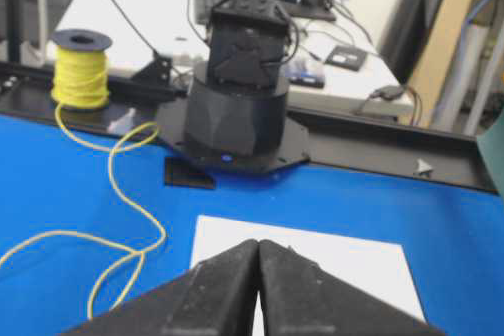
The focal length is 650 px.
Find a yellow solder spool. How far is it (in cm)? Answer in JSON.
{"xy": [82, 70], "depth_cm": 78.8}
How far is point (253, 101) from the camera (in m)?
0.663
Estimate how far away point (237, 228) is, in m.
0.634
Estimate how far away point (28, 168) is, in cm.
67.4
